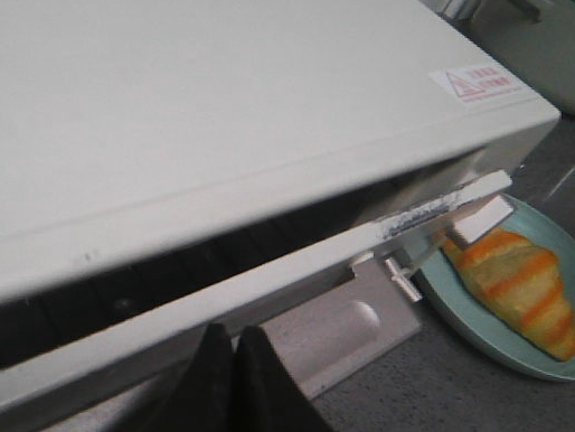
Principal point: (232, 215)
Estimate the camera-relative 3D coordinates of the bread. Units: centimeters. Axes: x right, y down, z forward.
(20.6, 4.4, 41.4)
